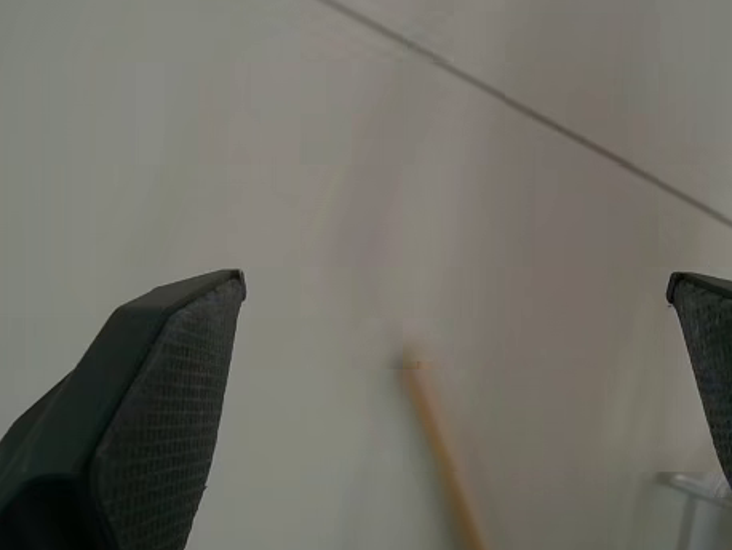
between the spot at pixel (421, 530) and the spot at pixel (175, 414) which is further from camera
the spot at pixel (421, 530)

Distance of the spot at pixel (477, 386) from camera < 40 centimetres?
yes

Between the spot at pixel (349, 32) and the spot at pixel (175, 414), how far is it?
about 15.1 centimetres

